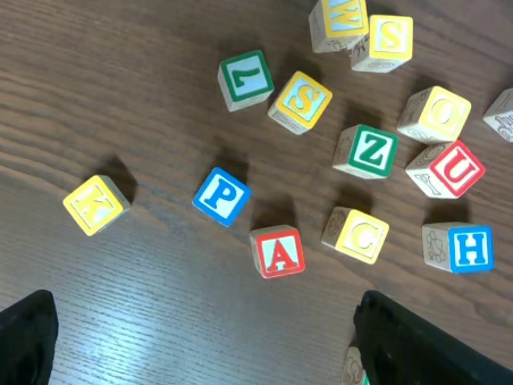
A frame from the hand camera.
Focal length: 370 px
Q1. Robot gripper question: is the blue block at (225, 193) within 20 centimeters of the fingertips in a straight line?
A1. yes

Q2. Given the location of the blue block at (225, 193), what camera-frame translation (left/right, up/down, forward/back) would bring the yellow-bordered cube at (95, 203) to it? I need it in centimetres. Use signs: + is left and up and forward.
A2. [-8.6, 0.7, 0.2]

